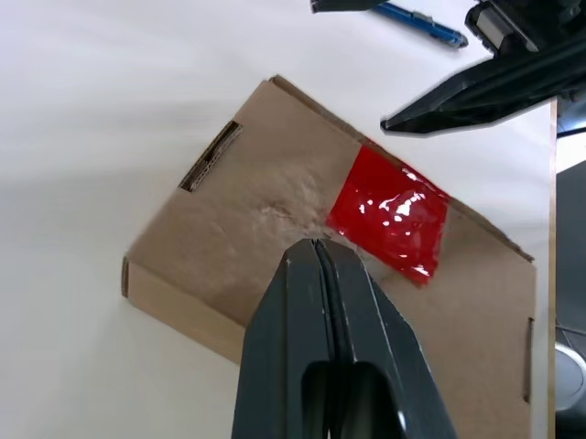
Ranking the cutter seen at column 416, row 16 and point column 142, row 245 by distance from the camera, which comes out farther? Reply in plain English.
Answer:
That's the cutter seen at column 416, row 16.
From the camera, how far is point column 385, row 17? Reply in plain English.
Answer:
Somewhere near 10.4 in.
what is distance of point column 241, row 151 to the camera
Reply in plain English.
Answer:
I'd estimate 4.5 in.
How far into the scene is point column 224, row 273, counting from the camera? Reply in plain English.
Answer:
Close to 3.8 in.
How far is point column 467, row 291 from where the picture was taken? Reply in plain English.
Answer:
That's 5.0 in.
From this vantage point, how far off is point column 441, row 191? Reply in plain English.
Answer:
Looks like 5.4 in.
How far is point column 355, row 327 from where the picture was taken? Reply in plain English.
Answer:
It's 2.4 in away.
